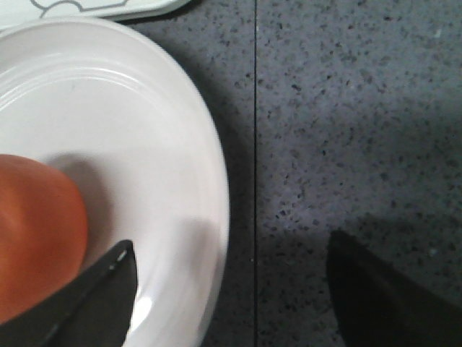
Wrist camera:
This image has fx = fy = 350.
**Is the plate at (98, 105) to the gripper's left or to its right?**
Left, I think.

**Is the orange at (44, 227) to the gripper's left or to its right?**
Left, I think.

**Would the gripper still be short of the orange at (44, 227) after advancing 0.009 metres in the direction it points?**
Yes.

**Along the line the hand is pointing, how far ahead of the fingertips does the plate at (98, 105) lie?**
That'd be 8.6 centimetres.

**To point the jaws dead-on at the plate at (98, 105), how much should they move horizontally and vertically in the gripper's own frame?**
The gripper should go 7.1 centimetres left and 3.5 centimetres up.

